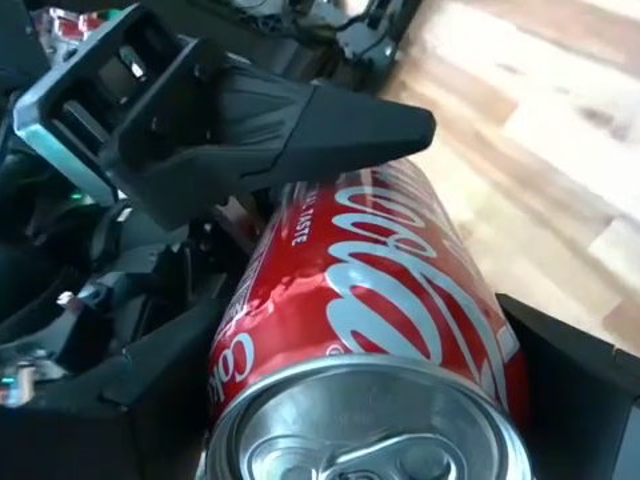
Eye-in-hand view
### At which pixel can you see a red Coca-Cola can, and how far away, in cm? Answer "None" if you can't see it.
(380, 307), 7.3 cm

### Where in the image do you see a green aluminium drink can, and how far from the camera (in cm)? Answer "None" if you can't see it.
None

